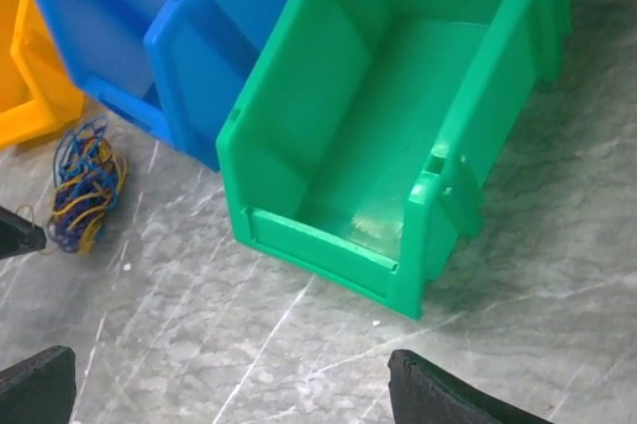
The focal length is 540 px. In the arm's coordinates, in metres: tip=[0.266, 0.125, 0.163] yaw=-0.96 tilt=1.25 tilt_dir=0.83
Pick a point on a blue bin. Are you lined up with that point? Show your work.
Blue bin: pixel (158, 53)
Where the gripper would land, going straight down: (403, 409)
Gap right in the picture ~ -0.078 m
Gap up in the picture ~ 0.176 m
Picture right, in the arm's axes = (cos(yaw), sin(yaw)) = (cos(-0.96), sin(-0.96)) = (0.574, -0.819)
Picture up, in the arm's axes = (-sin(yaw), cos(yaw)) = (0.819, 0.574)
Move = gap right * picture right + gap up * picture up = -0.078 * (0.574, -0.819) + 0.176 * (0.819, 0.574) = (0.099, 0.165) m
Target = tip + move = (0.266, 0.125) + (0.099, 0.165) = (0.365, 0.290) m
Length of the move = sqrt(0.099**2 + 0.165**2) = 0.192 m
Lined up (within 0.02 m)? 0.192 >= 0.02, so no
